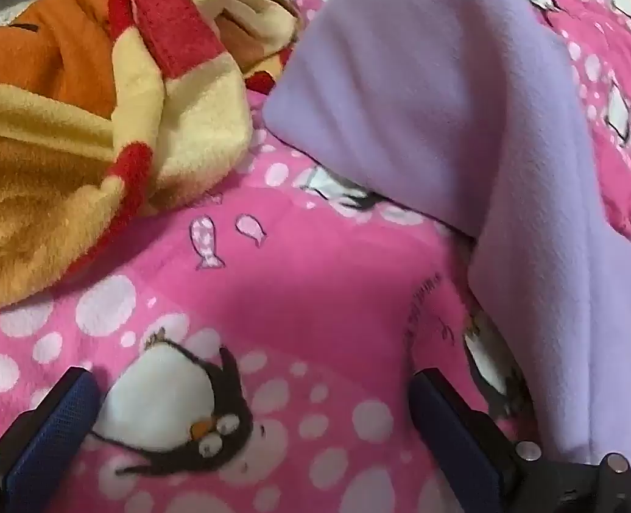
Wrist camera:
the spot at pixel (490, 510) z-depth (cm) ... 6.1
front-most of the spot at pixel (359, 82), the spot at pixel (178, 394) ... spot at pixel (178, 394)
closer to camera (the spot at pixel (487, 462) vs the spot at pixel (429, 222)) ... spot at pixel (487, 462)
